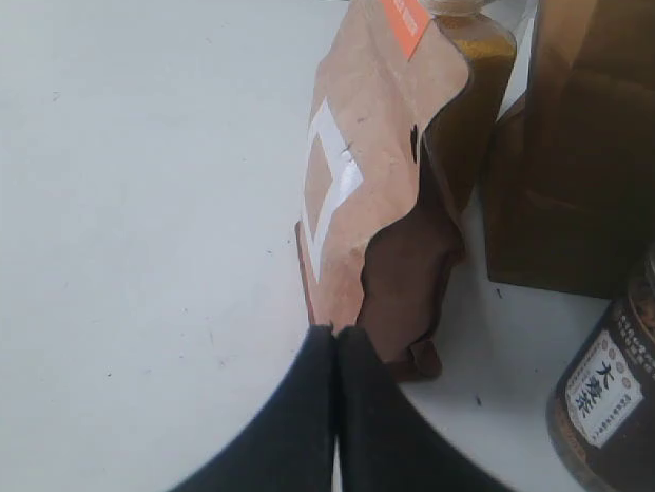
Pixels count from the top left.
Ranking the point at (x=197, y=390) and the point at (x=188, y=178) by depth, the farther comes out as the point at (x=188, y=178).
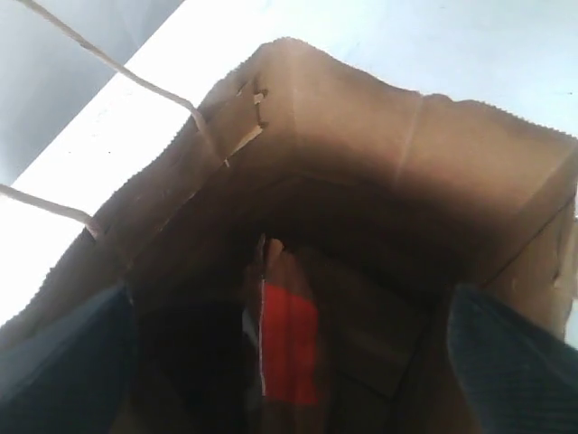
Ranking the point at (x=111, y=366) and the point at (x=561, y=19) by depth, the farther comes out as the point at (x=561, y=19).
